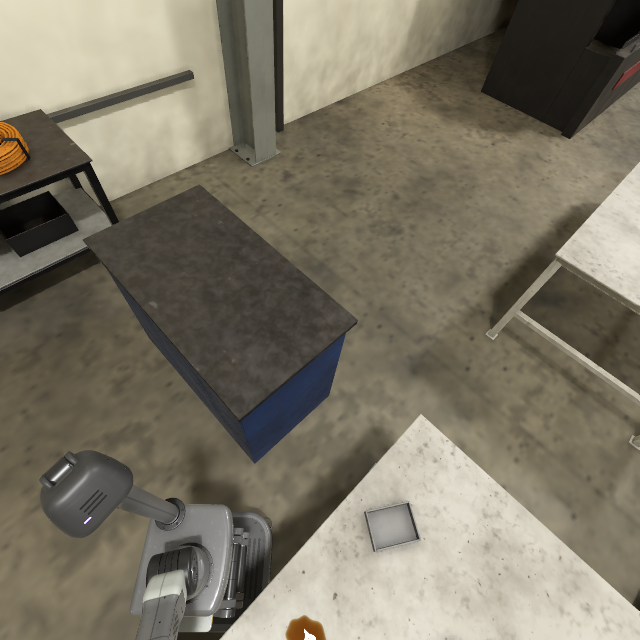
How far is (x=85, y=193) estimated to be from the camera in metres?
2.865

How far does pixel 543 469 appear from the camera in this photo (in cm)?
227.8

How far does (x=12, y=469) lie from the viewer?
2.045 m

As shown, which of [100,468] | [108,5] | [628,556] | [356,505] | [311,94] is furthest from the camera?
[311,94]

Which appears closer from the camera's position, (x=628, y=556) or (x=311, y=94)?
(x=628, y=556)

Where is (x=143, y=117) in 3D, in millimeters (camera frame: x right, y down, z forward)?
(-1423, -1633, 2980)

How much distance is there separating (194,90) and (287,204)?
47.21 inches

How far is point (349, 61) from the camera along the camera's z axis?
4189mm

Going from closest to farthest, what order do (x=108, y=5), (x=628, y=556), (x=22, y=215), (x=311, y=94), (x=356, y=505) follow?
(x=356, y=505) < (x=628, y=556) < (x=108, y=5) < (x=22, y=215) < (x=311, y=94)

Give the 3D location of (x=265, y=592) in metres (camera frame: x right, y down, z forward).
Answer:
(-0.167, 0.836, 1.135)

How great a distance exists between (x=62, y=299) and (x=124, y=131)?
4.643 ft

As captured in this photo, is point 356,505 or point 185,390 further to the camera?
point 185,390

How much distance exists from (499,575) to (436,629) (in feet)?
0.886

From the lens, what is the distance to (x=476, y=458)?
2.282 metres

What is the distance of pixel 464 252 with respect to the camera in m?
3.245

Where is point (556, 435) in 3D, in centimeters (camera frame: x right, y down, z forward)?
(153.7, 75.1, 240.3)

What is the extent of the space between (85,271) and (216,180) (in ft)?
4.674

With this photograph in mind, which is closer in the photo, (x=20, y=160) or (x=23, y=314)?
(x=20, y=160)

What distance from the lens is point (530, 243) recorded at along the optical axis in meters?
3.376

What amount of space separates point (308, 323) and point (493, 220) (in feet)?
9.045

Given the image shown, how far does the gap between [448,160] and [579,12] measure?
1.945 meters

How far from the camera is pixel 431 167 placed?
3890 mm

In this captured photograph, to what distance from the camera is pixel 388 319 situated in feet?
9.165
